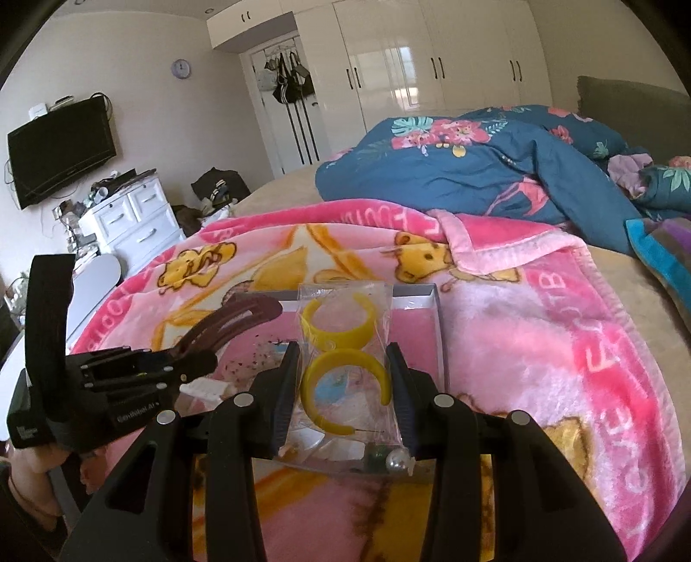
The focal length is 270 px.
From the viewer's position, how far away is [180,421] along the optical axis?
0.063m

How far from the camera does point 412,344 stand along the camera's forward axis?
0.964ft

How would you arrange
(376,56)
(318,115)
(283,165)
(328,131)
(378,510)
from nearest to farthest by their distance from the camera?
(378,510) → (376,56) → (328,131) → (318,115) → (283,165)

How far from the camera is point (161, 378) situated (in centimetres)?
13.2

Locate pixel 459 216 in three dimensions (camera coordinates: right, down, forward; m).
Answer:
(0.207, -0.119, 0.430)

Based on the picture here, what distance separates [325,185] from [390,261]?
16.65 inches

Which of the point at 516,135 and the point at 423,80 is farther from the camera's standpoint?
the point at 423,80

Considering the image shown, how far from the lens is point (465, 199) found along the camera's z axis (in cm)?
46.1

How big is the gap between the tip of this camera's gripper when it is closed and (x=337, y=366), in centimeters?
2.4

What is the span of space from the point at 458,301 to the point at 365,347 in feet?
0.796

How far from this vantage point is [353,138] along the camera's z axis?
91.45 inches

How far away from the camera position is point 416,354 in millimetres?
280

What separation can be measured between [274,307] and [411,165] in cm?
41.5

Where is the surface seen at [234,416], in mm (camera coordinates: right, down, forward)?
(-33, 40, 68)

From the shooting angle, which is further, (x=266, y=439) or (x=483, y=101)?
(x=483, y=101)

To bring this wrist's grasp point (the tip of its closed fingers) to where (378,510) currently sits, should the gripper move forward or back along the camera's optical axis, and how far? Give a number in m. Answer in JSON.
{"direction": "forward", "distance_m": 0.026}

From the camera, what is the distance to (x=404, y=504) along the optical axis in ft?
0.506

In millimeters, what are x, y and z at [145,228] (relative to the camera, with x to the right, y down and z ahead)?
(-1156, -324, 1210)

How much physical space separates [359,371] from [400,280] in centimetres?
30.0

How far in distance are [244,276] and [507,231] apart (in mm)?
498

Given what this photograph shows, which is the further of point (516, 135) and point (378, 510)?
point (516, 135)

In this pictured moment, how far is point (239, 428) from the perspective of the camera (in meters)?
0.064

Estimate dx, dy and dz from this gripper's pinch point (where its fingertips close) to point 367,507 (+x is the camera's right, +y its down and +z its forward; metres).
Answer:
(0.019, 0.146, 0.030)

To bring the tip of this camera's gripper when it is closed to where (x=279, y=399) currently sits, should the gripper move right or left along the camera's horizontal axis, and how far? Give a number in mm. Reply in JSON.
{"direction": "left", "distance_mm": 22}

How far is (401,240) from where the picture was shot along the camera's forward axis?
0.463 m

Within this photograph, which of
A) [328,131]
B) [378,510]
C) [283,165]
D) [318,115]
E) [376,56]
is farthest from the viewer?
[283,165]

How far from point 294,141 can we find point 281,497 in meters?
3.484
